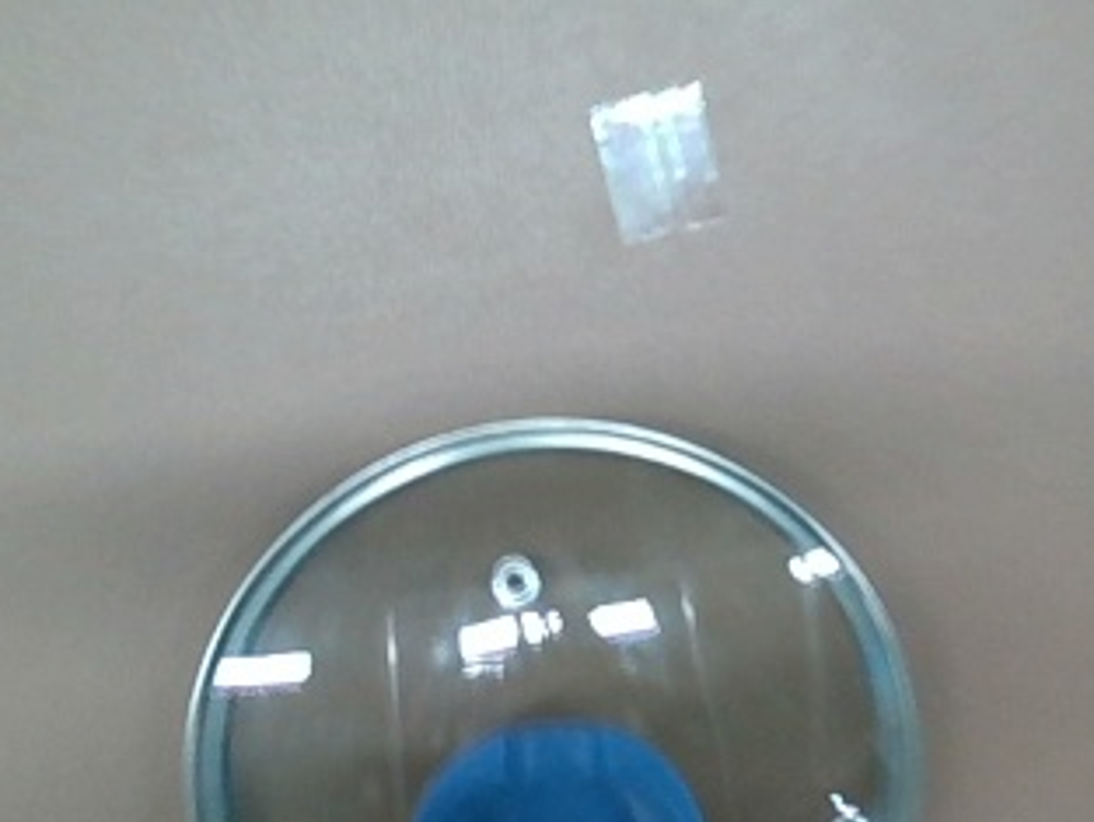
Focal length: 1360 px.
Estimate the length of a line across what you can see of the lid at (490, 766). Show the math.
Real size ~ 17.3 cm
Endpoints: (186, 766), (917, 766)
Apparent size = 917 - 186 = 731 px
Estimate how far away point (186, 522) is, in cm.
30.5
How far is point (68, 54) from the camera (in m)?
0.283
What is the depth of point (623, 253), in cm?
30.3
